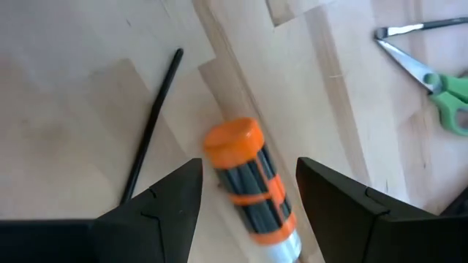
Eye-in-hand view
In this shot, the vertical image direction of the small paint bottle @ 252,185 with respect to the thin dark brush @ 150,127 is down.
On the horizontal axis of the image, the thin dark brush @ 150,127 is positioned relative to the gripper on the left.
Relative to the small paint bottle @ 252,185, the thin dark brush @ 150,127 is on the left in the image.
